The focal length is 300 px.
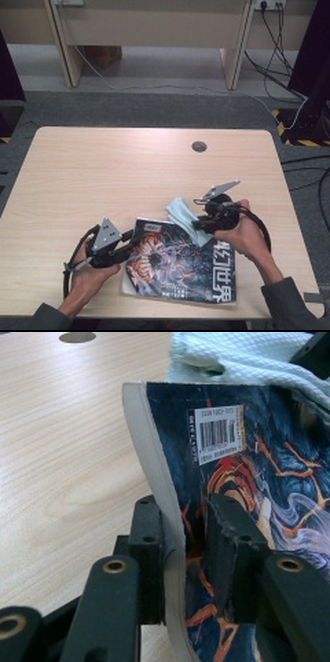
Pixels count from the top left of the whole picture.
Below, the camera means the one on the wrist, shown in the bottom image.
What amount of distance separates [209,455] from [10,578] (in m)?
0.12

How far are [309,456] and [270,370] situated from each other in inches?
2.57

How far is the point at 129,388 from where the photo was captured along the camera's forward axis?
0.08 metres

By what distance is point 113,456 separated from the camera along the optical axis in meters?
0.22

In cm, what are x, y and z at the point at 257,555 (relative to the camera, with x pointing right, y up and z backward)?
(2.2, -1.4, -7.2)

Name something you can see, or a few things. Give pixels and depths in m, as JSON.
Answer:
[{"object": "magazine", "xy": [311, 503], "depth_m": 0.173}]

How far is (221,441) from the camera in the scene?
11.6 cm

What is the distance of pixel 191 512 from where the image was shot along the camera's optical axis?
0.09 meters

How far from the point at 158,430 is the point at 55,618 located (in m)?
0.05

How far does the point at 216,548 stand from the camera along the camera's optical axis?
8.6 centimetres

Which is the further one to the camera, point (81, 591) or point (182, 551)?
point (81, 591)

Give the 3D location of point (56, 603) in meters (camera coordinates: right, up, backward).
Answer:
(-0.052, -0.051, -0.141)

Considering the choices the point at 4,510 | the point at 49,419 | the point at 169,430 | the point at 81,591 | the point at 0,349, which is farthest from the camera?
the point at 0,349

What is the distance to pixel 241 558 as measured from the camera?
0.238 feet

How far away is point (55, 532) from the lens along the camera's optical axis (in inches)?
6.72

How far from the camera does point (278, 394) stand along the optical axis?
0.18 meters

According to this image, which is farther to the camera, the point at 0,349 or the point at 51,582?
the point at 0,349

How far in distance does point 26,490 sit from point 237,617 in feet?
0.54
